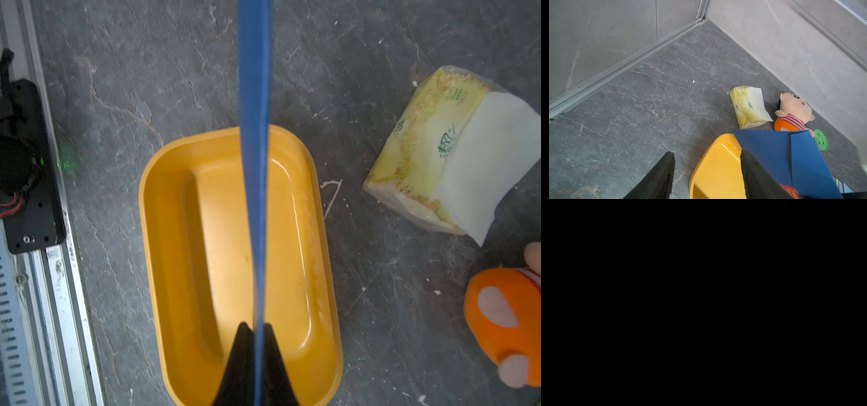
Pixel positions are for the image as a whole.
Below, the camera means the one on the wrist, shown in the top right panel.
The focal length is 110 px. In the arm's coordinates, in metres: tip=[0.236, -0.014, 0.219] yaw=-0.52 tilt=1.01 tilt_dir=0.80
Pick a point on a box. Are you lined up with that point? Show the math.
Box: at (717, 171)
Where the gripper would land if it went straight down: (676, 158)
Gap right in the image ~ 0.108 m
Gap up in the image ~ -0.028 m
Image right, in the arm's axes = (cos(yaw), sin(yaw)) = (cos(-0.52), sin(-0.52)) = (0.868, -0.497)
Image up, in the arm's axes = (-sin(yaw), cos(yaw)) = (0.497, 0.868)
Move = gap right * image right + gap up * image up = 0.108 * (0.868, -0.497) + (-0.028) * (0.497, 0.868) = (0.080, -0.078) m
Target = tip + move = (0.236, -0.014) + (0.080, -0.078) = (0.316, -0.092) m
Length of the move = sqrt(0.080**2 + (-0.078)**2) = 0.112 m
Lined up (within 0.02 m)? 0.112 >= 0.02, so no
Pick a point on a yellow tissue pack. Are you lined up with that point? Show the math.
Yellow tissue pack: at (748, 107)
Where the gripper would land if it went straight down: (676, 158)
Gap right in the image ~ 0.199 m
Gap up in the image ~ 0.133 m
Image right, in the arm's axes = (cos(yaw), sin(yaw)) = (cos(-0.52), sin(-0.52)) = (0.868, -0.497)
Image up, in the arm's axes = (-sin(yaw), cos(yaw)) = (0.497, 0.868)
Move = gap right * image right + gap up * image up = 0.199 * (0.868, -0.497) + 0.133 * (0.497, 0.868) = (0.239, 0.017) m
Target = tip + move = (0.236, -0.014) + (0.239, 0.017) = (0.475, 0.003) m
Length of the move = sqrt(0.239**2 + 0.017**2) = 0.240 m
Lined up (within 0.02 m)? 0.240 >= 0.02, so no
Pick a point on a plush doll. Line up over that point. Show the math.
Plush doll: at (793, 110)
Where the gripper would land if it went straight down: (676, 158)
Gap right in the image ~ 0.370 m
Gap up in the image ~ 0.138 m
Image right, in the arm's axes = (cos(yaw), sin(yaw)) = (cos(-0.52), sin(-0.52)) = (0.868, -0.497)
Image up, in the arm's axes = (-sin(yaw), cos(yaw)) = (0.497, 0.868)
Move = gap right * image right + gap up * image up = 0.370 * (0.868, -0.497) + 0.138 * (0.497, 0.868) = (0.390, -0.064) m
Target = tip + move = (0.236, -0.014) + (0.390, -0.064) = (0.626, -0.078) m
Length of the move = sqrt(0.390**2 + (-0.064)**2) = 0.395 m
Lined up before the move (within 0.02 m)? 0.395 >= 0.02, so no
